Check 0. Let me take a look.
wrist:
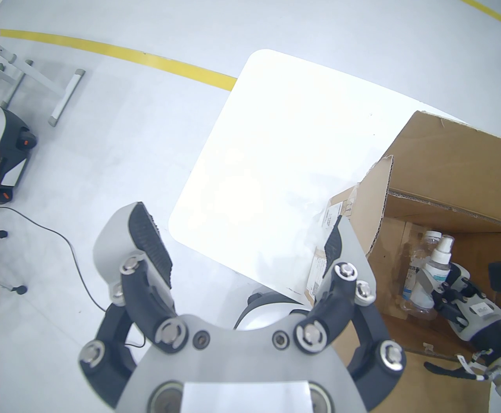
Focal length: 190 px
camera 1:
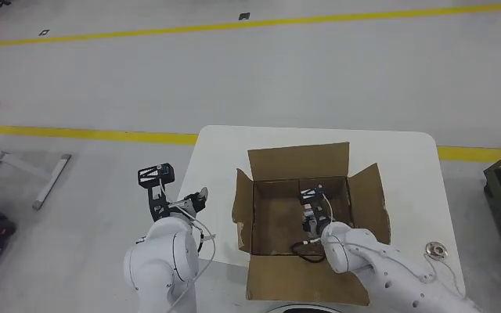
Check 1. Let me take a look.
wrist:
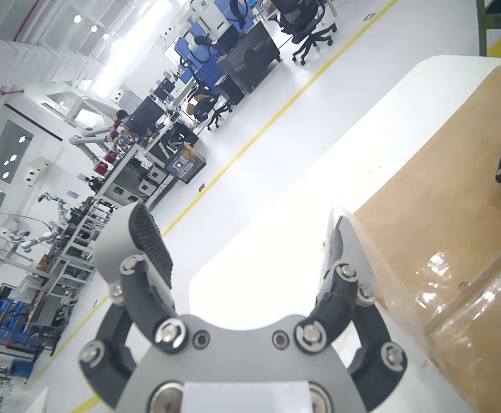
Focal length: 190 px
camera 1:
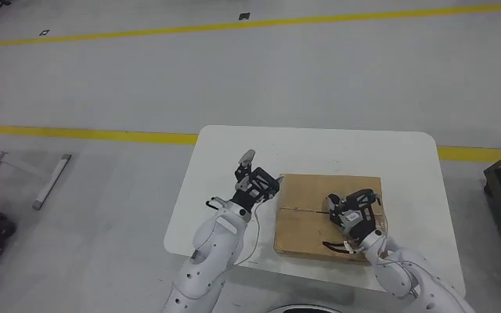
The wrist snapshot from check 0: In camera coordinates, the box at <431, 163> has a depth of 9.3 in.
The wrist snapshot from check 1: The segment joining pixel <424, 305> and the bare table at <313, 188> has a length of 14.8 in.
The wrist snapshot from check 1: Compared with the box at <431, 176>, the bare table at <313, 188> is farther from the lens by 12.1 in.
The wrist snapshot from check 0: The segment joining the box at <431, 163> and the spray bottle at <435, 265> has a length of 7.6 in.
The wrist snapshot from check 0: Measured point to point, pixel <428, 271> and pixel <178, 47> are 68.0 in apart.
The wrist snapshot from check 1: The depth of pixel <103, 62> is 201.9 in.
